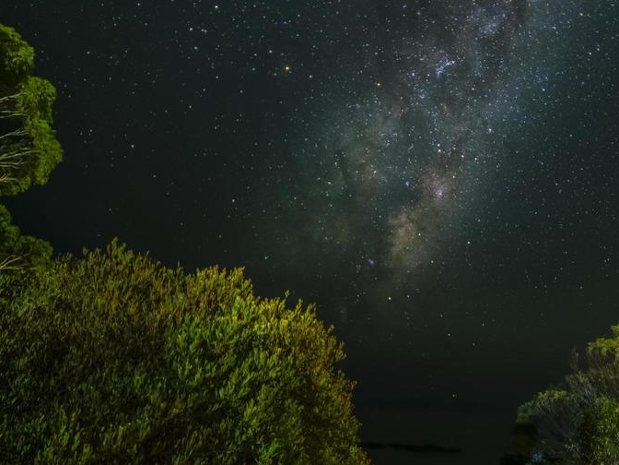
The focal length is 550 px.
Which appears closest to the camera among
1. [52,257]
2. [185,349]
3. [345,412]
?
[185,349]

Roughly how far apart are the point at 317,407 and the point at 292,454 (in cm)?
167

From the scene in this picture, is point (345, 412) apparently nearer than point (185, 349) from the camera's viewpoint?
No

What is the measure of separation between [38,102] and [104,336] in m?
8.03

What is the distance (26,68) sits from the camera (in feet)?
43.5

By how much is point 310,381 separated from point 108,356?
3367 mm

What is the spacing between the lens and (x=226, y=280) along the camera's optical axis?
1007cm

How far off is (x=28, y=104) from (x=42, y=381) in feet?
27.8

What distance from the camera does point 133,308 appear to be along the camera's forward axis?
8.81 metres

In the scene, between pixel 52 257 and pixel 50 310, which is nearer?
pixel 50 310

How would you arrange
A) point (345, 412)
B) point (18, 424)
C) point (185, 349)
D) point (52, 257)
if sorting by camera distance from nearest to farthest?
point (18, 424) < point (185, 349) < point (345, 412) < point (52, 257)

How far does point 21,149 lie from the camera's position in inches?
552

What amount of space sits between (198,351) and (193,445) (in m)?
1.23

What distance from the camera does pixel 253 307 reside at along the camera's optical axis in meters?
8.52

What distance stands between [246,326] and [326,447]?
2.68 meters

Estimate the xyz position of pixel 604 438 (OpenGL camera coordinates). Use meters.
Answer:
(9.40, -6.55, -15.41)

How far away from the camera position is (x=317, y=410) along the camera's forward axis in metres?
9.19

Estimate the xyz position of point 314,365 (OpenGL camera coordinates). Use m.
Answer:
(0.17, -2.32, -9.47)

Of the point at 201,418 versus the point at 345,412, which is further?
the point at 345,412

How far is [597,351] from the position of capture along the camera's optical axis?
824 inches

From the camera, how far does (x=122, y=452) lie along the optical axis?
6309 mm

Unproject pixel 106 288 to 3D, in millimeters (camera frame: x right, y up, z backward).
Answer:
(-3055, -938, -9460)

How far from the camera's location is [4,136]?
13813mm
